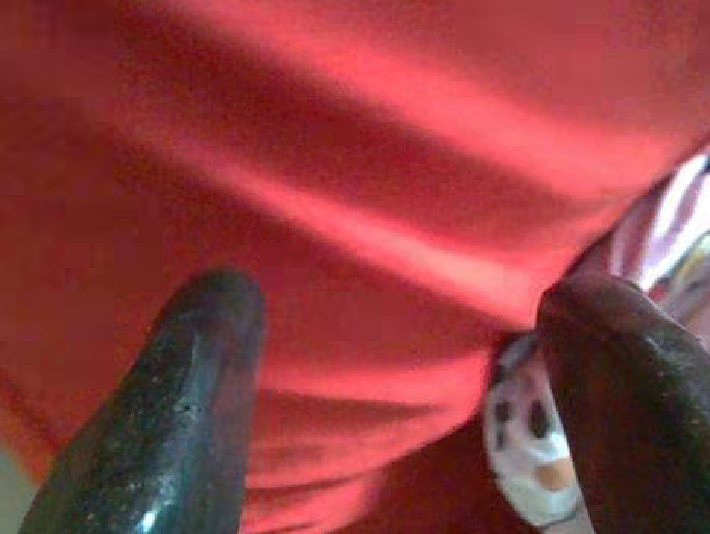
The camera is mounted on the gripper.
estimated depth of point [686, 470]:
6.1 cm
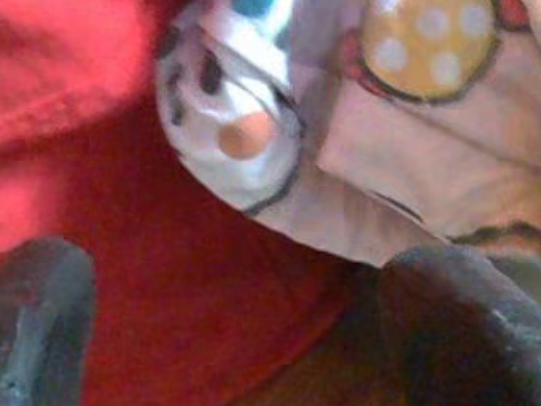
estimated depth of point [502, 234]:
28.9 cm
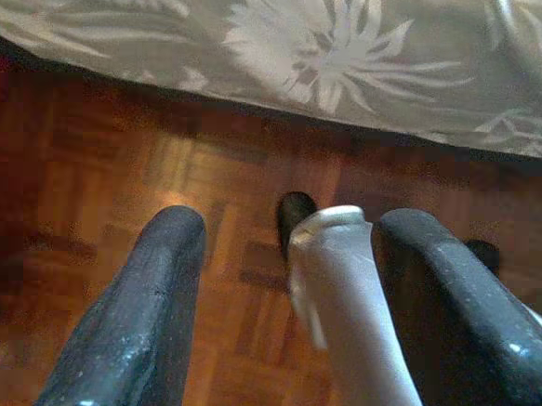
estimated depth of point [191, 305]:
8.4 cm
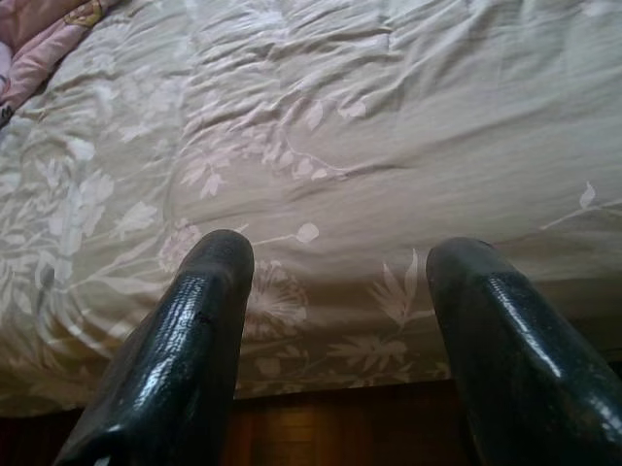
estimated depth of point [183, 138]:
48.9 cm
